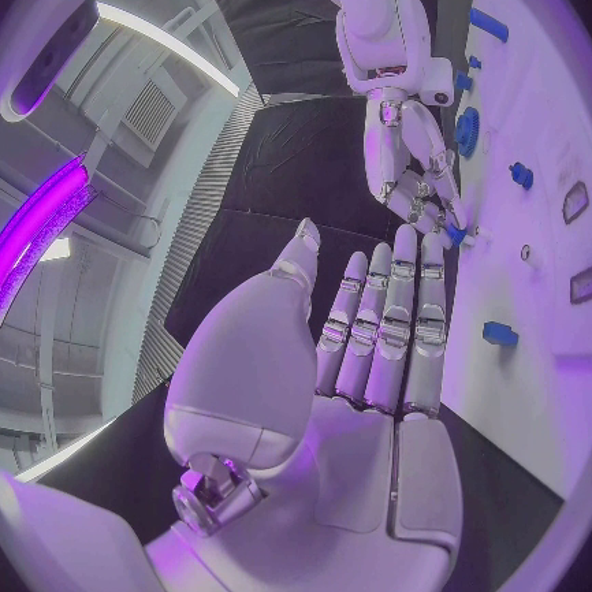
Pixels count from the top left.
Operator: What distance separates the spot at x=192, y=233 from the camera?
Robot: 124.0cm.
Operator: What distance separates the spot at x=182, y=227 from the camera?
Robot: 131.8cm.
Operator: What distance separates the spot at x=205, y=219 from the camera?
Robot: 119.1cm.
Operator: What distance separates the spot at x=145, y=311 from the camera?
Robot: 138.5cm.
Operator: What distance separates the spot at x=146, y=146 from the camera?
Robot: 139.8cm.
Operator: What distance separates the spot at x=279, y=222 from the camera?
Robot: 88.7cm.
